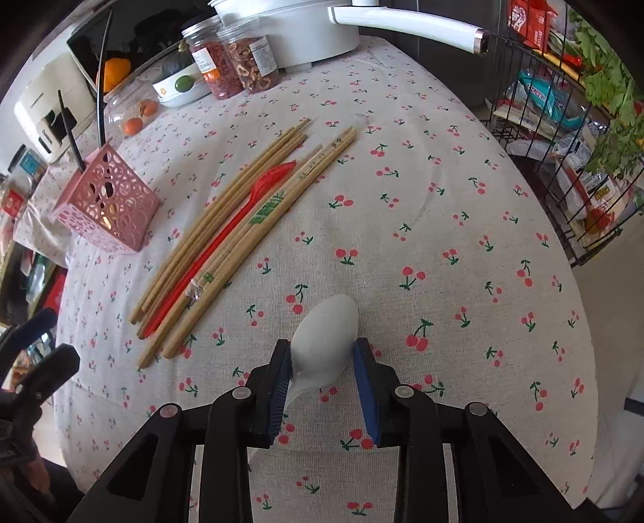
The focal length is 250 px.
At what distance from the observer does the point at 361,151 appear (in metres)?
0.189

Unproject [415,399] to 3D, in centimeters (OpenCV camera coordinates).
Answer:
(3.0, 3.8, 7.2)

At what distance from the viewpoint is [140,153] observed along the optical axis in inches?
11.02

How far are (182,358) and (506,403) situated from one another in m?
0.209

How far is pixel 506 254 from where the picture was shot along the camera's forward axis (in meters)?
0.131

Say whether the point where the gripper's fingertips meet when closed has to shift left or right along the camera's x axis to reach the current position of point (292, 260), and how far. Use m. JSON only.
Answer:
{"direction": "left", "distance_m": 0.022}

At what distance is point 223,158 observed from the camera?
222 millimetres

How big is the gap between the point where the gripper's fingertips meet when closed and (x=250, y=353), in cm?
4.9

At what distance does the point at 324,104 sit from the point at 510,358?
0.291 m

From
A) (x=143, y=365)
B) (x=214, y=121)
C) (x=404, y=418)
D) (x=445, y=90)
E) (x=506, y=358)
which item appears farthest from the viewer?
(x=214, y=121)

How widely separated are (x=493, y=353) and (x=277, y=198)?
6.96 inches

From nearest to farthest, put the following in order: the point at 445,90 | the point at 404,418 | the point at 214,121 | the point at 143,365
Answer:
the point at 404,418 → the point at 143,365 → the point at 445,90 → the point at 214,121

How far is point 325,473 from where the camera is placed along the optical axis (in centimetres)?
10.5

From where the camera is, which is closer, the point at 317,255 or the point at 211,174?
the point at 317,255

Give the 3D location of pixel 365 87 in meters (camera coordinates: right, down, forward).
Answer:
(0.051, -0.240, 0.231)

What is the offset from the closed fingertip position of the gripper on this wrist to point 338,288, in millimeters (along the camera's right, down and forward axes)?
(7, -34, 19)

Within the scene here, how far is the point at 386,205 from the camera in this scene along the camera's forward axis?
0.164m

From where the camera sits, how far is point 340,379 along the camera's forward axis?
12.7cm

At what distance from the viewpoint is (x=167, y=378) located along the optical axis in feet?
0.477

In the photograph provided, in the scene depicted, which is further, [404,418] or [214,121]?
[214,121]

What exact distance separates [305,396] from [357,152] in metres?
0.189

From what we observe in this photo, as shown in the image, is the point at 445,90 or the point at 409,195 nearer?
the point at 409,195

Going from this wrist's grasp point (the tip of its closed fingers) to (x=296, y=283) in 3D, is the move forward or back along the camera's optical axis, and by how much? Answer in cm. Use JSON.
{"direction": "forward", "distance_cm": 2.5}

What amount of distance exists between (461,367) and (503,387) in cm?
3.1

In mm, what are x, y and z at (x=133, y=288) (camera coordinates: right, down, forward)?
(-178, 4, 182)

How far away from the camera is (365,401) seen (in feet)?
0.275

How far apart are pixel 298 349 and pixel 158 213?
0.217 metres
